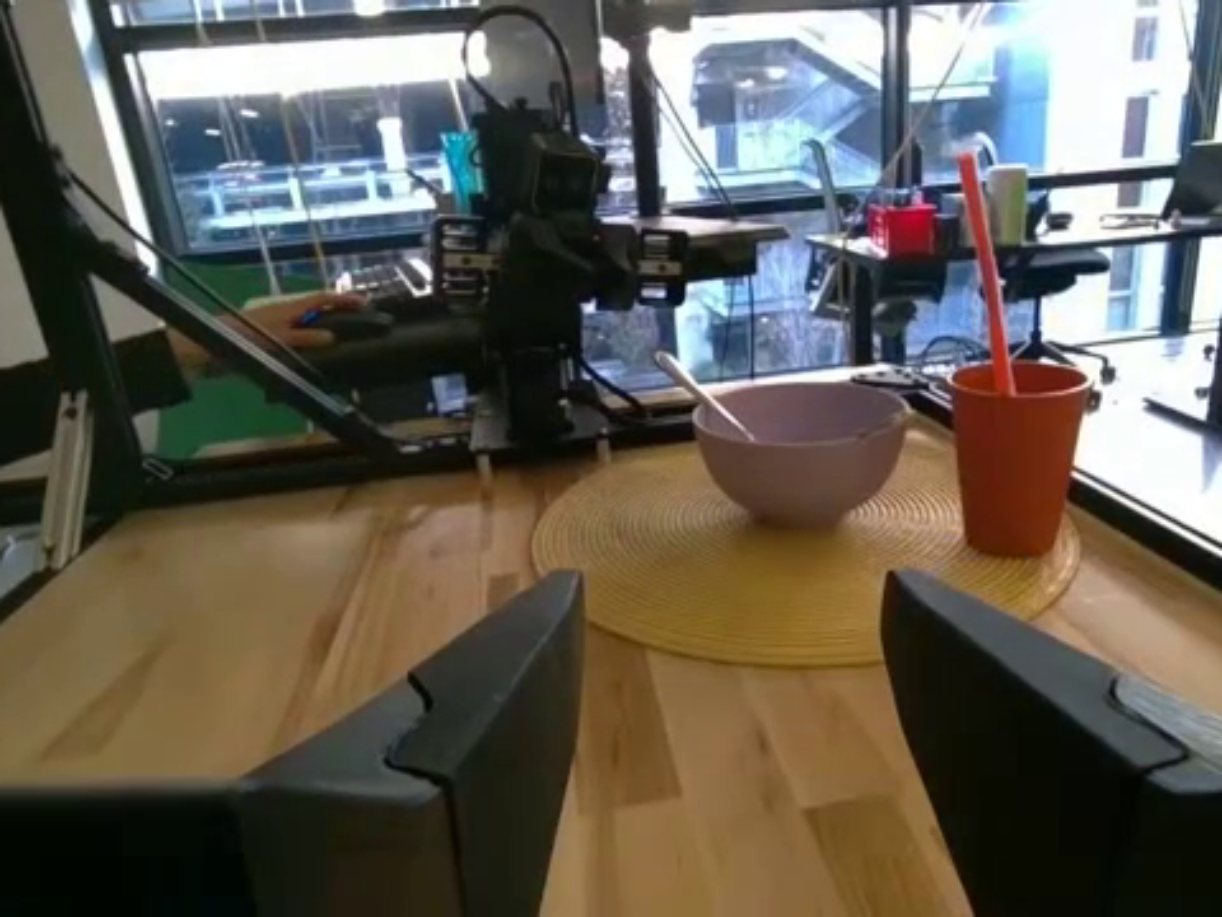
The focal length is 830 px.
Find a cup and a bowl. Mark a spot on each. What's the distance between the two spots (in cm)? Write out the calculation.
Cup: pixel (1017, 431), depth ≈ 47.4 cm
Bowl: pixel (813, 467), depth ≈ 51.4 cm
Gap in the image plane ≈ 11.2 cm
Depth gap = 51.4 - 47.4 = 4.0 cm
Straight-line distance = √(gap in the image plane² + depth gap²) = √(11.2² + 4.0²) = 11.9 cm
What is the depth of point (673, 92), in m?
3.27
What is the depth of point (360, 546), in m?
0.60
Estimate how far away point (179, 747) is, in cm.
39.3
